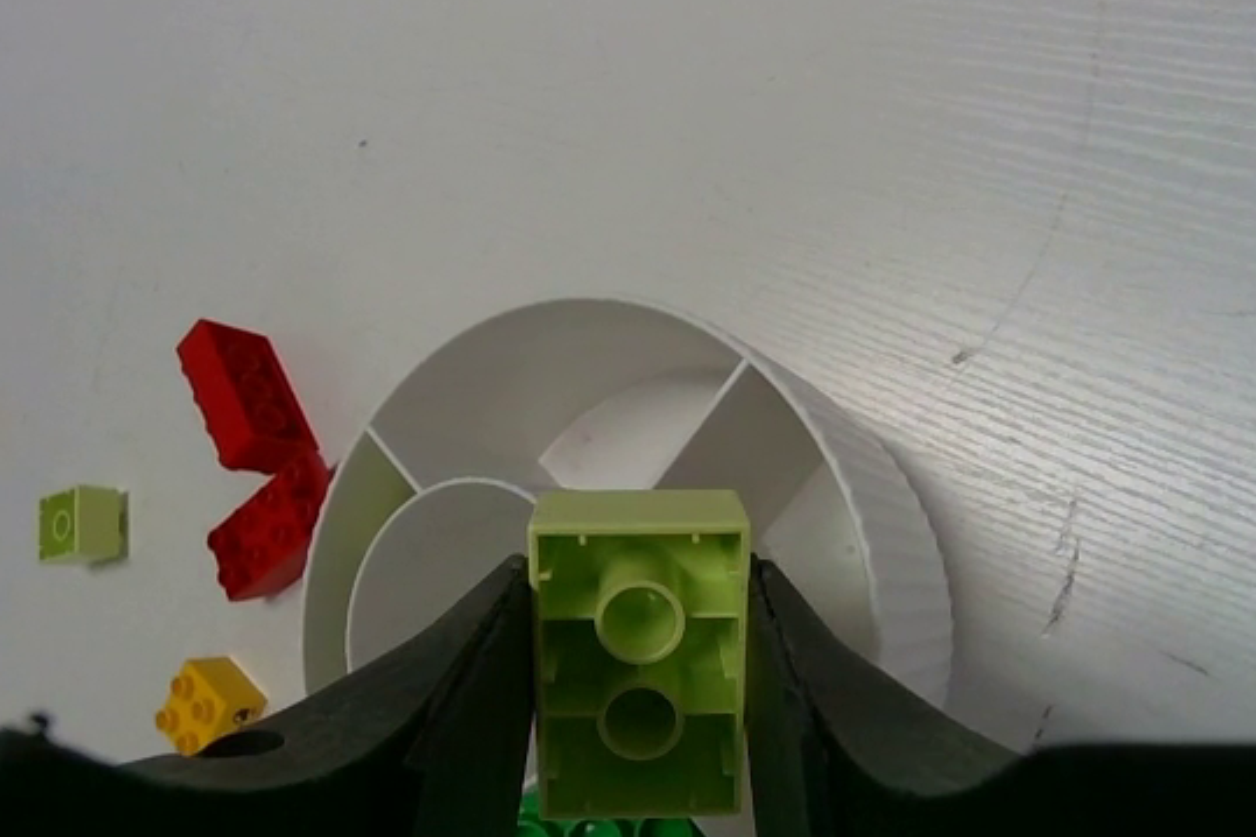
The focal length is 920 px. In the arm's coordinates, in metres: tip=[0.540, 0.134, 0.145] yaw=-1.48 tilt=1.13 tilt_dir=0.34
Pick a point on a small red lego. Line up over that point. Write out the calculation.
Small red lego: pixel (241, 385)
Where the gripper would land: (645, 581)
Offset right in the picture ≈ -0.242 m
Offset up in the picture ≈ 0.089 m
Picture right, in the arm's axes = (cos(yaw), sin(yaw)) = (cos(-1.48), sin(-1.48)) = (0.091, -0.996)
Picture up, in the arm's axes = (-sin(yaw), cos(yaw)) = (0.996, 0.091)
Move = offset right × picture right + offset up × picture up = -0.242 × (0.091, -0.996) + 0.089 × (0.996, 0.091) = (0.067, 0.249) m
Goal = tip + move = (0.540, 0.134) + (0.067, 0.249) = (0.607, 0.383) m
Length of the move = √(0.067² + 0.249²) = 0.258 m
Already lined up (within 0.02 m)? 0.258 ≥ 0.02, so no
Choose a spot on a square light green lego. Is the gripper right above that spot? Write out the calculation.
Square light green lego: pixel (85, 518)
Where the gripper would land: (645, 581)
Offset right in the picture ≈ -0.353 m
Offset up in the picture ≈ 0.043 m
Picture right, in the arm's axes = (cos(yaw), sin(yaw)) = (cos(-1.48), sin(-1.48)) = (0.091, -0.996)
Picture up, in the arm's axes = (-sin(yaw), cos(yaw)) = (0.996, 0.091)
Move = offset right × picture right + offset up × picture up = -0.353 × (0.091, -0.996) + 0.043 × (0.996, 0.091) = (0.011, 0.356) m
Goal = tip + move = (0.540, 0.134) + (0.011, 0.356) = (0.551, 0.490) m
Length of the move = √(0.011² + 0.356²) = 0.356 m
Lined up (within 0.02 m)? 0.356 ≥ 0.02, so no
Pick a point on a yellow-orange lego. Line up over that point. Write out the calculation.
Yellow-orange lego: pixel (213, 698)
Where the gripper would land: (645, 581)
Offset right in the picture ≈ -0.258 m
Offset up in the picture ≈ -0.033 m
Picture right, in the arm's axes = (cos(yaw), sin(yaw)) = (cos(-1.48), sin(-1.48)) = (0.091, -0.996)
Picture up, in the arm's axes = (-sin(yaw), cos(yaw)) = (0.996, 0.091)
Move = offset right × picture right + offset up × picture up = -0.258 × (0.091, -0.996) + (-0.033) × (0.996, 0.091) = (-0.056, 0.254) m
Goal = tip + move = (0.540, 0.134) + (-0.056, 0.254) = (0.484, 0.388) m
Length of the move = √((-0.056)² + 0.254²) = 0.260 m
Already lined up (within 0.02 m)? 0.260 ≥ 0.02, so no
